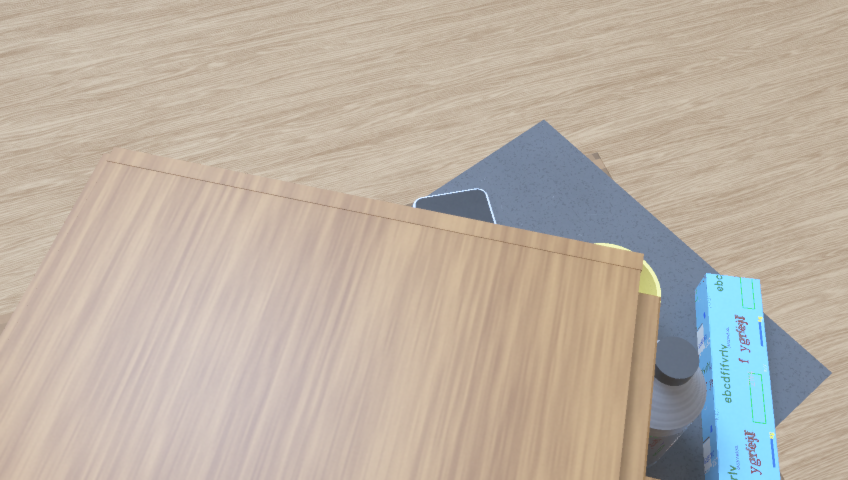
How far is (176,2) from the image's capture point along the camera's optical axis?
79.29 inches

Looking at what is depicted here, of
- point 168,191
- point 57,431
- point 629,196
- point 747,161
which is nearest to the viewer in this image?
point 57,431

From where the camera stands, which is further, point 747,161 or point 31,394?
point 747,161

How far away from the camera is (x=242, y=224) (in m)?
0.353

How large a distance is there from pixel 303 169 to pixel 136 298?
1428mm

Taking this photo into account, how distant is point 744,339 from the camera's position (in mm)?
658

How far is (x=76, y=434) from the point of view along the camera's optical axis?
11.91 inches

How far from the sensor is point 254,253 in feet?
1.133

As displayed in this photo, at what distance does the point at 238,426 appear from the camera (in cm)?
30.5

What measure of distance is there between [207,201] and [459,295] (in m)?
0.122

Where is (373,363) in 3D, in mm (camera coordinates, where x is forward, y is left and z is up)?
(319, 20, -49)

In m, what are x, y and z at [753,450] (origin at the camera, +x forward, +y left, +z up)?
(0.609, -0.252, -0.161)

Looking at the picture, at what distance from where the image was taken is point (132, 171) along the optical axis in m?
0.368

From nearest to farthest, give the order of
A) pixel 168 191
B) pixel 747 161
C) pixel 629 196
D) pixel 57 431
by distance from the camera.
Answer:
1. pixel 57 431
2. pixel 168 191
3. pixel 629 196
4. pixel 747 161

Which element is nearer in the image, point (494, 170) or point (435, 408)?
point (435, 408)

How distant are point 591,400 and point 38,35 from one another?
2.001 metres

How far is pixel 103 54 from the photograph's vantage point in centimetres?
191.6

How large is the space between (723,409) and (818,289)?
112.4 cm

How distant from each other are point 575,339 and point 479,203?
439 millimetres

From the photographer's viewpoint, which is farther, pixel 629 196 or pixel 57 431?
pixel 629 196

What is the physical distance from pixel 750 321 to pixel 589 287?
15.32 inches

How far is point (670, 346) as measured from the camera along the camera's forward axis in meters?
0.528

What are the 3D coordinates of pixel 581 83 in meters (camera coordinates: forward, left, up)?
(1.886, -0.373, 0.370)
